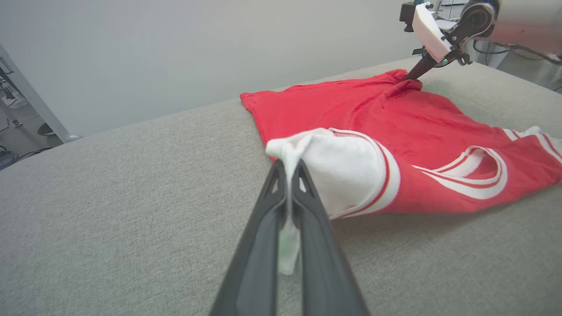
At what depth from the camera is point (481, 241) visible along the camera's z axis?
0.647 ft

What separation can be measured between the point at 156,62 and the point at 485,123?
682 millimetres

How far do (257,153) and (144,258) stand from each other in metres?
0.16

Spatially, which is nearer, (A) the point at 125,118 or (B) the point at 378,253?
(B) the point at 378,253

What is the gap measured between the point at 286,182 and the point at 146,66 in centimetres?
58.7

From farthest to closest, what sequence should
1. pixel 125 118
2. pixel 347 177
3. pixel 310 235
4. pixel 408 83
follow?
1. pixel 125 118
2. pixel 408 83
3. pixel 347 177
4. pixel 310 235

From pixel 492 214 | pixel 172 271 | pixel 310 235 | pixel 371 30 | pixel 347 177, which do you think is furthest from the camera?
pixel 371 30

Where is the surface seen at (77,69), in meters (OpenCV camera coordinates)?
(-0.466, -0.187, 0.468)

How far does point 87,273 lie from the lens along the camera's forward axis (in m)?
0.18

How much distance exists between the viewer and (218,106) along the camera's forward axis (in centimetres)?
39.9

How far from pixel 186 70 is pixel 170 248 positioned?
49.4 cm

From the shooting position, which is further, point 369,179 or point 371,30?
point 371,30

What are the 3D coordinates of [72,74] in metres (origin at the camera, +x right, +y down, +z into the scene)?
(-0.480, -0.177, 0.471)

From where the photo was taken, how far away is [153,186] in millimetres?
248

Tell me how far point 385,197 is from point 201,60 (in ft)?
1.87

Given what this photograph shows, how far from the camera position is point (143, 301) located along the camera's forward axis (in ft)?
0.54

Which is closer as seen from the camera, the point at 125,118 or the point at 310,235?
the point at 310,235

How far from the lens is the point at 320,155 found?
10.9cm

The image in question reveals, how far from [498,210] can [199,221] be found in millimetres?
314

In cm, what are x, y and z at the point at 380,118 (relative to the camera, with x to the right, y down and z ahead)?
(14.7, -4.8, 31.4)

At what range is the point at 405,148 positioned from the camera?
27.1cm

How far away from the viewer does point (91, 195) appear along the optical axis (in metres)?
0.24

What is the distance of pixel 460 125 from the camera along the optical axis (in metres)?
0.30
